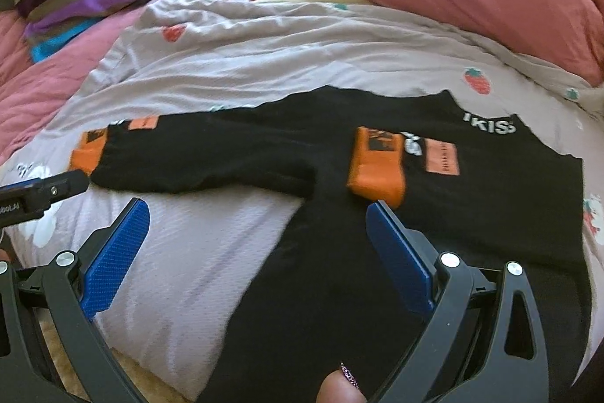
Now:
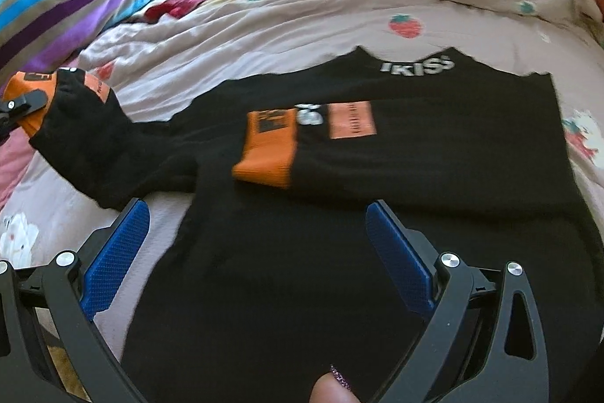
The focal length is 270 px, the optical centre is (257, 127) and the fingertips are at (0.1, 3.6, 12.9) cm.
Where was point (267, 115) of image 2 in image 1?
[376, 134]
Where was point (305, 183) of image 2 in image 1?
[409, 207]
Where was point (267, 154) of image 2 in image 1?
[380, 173]
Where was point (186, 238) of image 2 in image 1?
[301, 244]
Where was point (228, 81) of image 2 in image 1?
[328, 87]
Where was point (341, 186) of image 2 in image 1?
[436, 217]
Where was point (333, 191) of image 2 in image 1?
[432, 219]
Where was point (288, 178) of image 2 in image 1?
[402, 201]
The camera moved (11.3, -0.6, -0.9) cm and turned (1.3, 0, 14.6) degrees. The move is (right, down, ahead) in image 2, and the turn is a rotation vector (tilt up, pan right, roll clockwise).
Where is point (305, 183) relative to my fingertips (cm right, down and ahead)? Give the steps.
Match in image 1: (409, 207)
Lens distortion: too large to triangulate
Depth by eye ~ 21.2 cm
Right of the camera = (x - centre x) * depth / focal length = (305 - 257) * 21.2 / 270 = 3.8 cm
Down from the camera = (y - centre y) * depth / focal length = (183 - 127) * 21.2 / 270 = 4.4 cm
Offset = (right, down, depth) - fingertips = (3.8, 4.4, 21.2) - (0.1, 3.6, 12.9) = (3.7, 0.8, 8.3) cm
Would closing now pinch that exact spot? no
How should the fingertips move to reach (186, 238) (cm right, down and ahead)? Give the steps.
Match in image 1: (301, 244)
Lens distortion: too large to triangulate
Depth by eye ~ 20.1 cm
Right of the camera ~ -5.8 cm
Down from the camera ~ 9.0 cm
Offset = (right, down, depth) - fingertips = (-5.8, 9.0, 20.1) - (0.1, 3.6, 12.9) = (-5.9, 5.4, 7.2) cm
Would closing now pinch that exact spot? no
